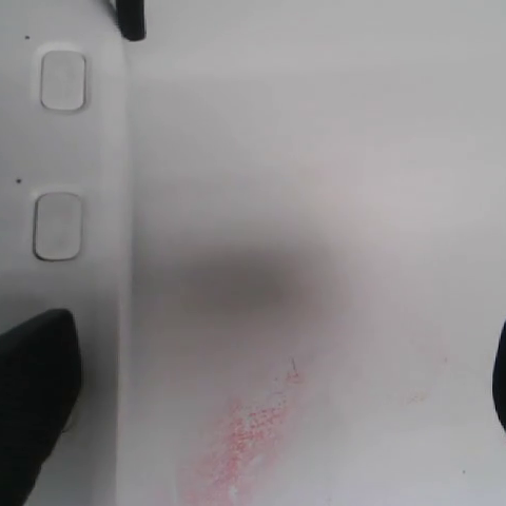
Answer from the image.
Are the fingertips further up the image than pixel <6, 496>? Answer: Yes
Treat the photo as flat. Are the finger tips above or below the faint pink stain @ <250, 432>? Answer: Above
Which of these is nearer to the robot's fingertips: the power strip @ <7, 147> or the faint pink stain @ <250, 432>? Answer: The faint pink stain
